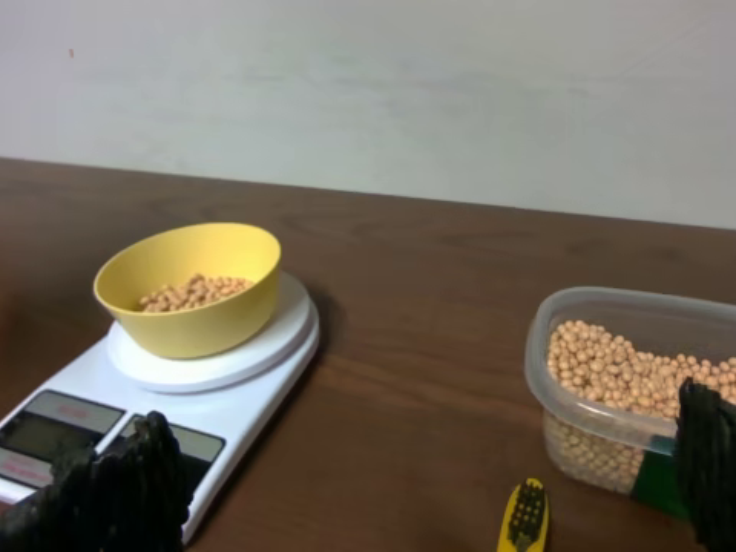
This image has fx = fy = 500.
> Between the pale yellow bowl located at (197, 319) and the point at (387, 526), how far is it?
6.3 in
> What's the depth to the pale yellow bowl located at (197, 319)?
12.0 in
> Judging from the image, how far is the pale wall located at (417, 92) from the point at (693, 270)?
14.0 in
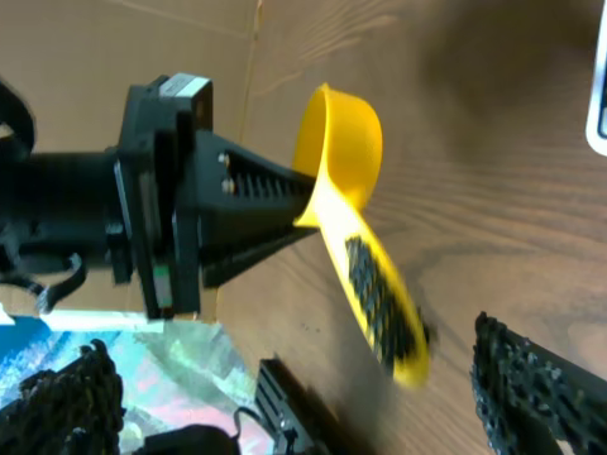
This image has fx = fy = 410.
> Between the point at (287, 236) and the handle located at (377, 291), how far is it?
3.8 in
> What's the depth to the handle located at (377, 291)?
4.2 in
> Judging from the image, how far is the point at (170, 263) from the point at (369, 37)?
13.4 in
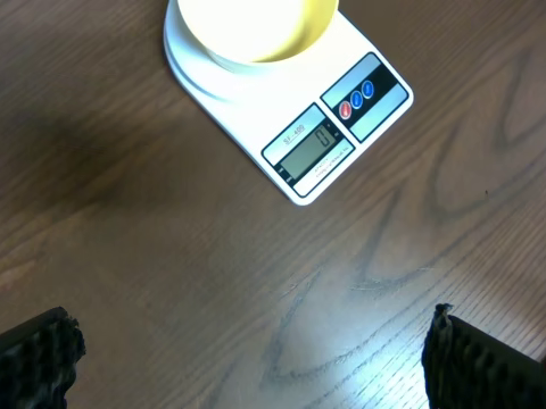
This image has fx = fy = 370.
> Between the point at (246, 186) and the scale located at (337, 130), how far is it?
3.7 in
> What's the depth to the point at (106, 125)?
13.0 in
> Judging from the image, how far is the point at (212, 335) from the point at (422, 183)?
9.2 in
